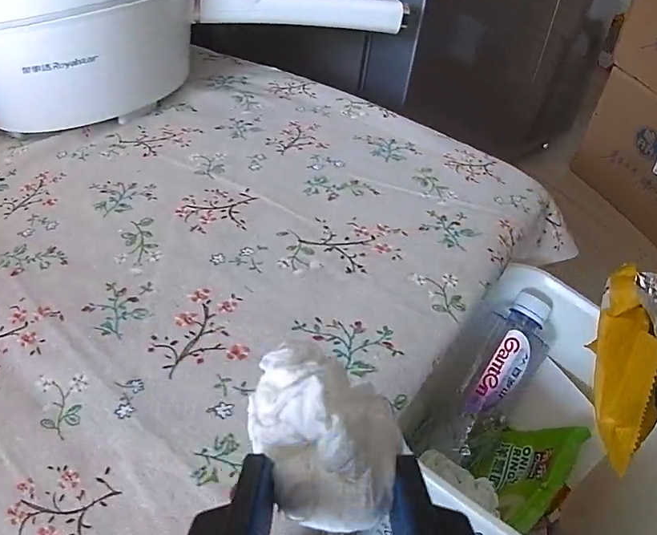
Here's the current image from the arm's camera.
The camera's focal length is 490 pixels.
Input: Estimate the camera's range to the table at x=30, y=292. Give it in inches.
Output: about 10.1 in
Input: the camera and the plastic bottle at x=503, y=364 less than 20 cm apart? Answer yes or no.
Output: no
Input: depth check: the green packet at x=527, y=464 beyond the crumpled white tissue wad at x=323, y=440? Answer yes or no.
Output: yes
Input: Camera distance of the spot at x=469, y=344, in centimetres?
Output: about 36.6 cm
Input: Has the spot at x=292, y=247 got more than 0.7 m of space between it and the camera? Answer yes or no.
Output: no
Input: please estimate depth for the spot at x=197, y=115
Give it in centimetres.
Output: about 42.6 cm
